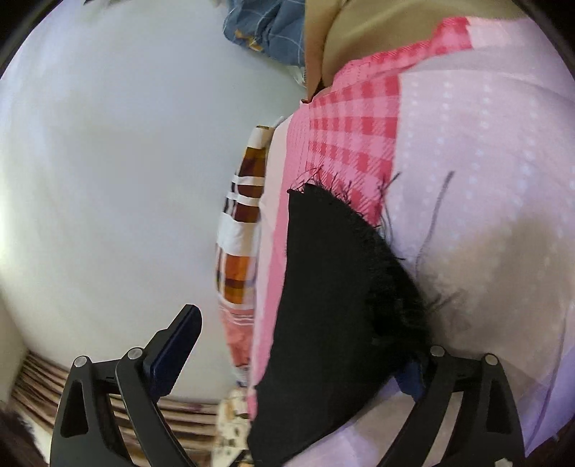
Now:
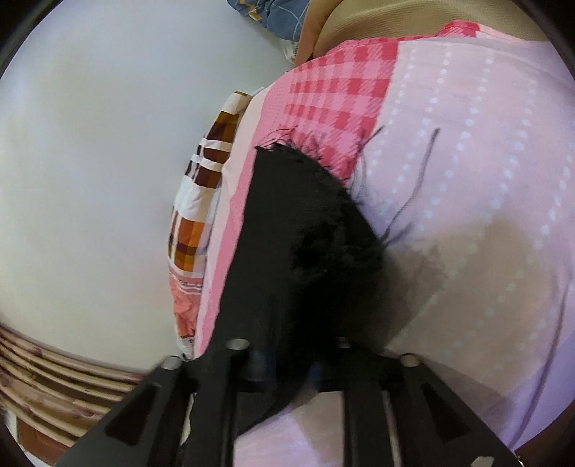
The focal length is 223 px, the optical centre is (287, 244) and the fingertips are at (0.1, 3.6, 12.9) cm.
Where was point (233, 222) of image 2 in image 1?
[277, 258]
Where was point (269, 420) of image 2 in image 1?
[332, 434]
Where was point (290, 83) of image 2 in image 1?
[308, 119]
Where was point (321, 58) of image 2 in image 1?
[331, 92]
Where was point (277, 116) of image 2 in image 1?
[303, 154]
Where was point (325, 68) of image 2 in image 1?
[337, 105]
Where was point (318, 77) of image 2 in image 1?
[333, 115]
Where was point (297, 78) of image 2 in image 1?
[314, 114]
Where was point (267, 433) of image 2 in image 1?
[330, 446]
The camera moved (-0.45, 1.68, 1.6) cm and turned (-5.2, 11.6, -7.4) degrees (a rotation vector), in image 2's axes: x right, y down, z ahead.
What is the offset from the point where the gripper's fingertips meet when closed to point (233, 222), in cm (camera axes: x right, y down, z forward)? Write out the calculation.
Match in image 1: (277, 258)
Lens distortion: too large to triangulate
Depth: about 35.7 cm
Right of the camera: about -8.9 cm
Down from the camera: about -3.7 cm
From the fingertips = (right, down, depth) - fingertips = (-8.9, -3.7, 35.7) - (0.1, 3.6, 12.9) = (-9.0, -7.3, 22.8) cm
Would the fingertips close on that exact spot? no
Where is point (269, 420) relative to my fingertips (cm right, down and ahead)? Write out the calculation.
Match in image 1: (332, 434)
Lens distortion: too large to triangulate
Depth: about 15.0 cm
Right of the camera: about -1.5 cm
Down from the camera: about 15.5 cm
From the fingertips = (right, down, depth) - fingertips = (-1.5, 15.5, 15.0) - (0.1, 3.6, 12.9) = (-1.6, 11.9, 2.1) cm
Would the fingertips close on that exact spot? no
